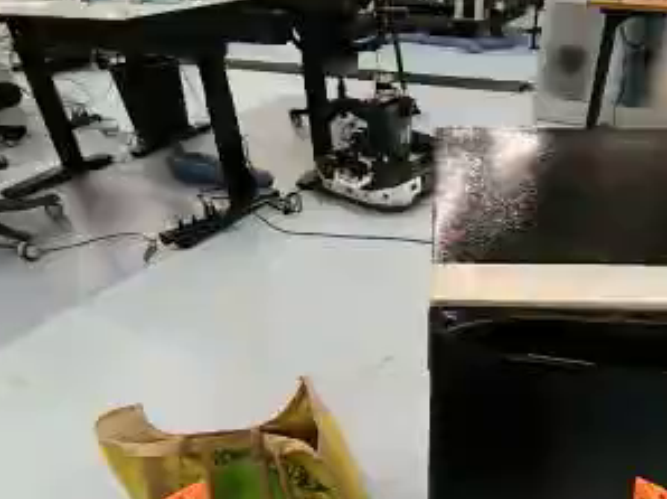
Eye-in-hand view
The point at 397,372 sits 1.4 m from the camera.
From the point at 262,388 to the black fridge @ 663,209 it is 1.2 m.
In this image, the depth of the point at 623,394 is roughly 0.3 m.
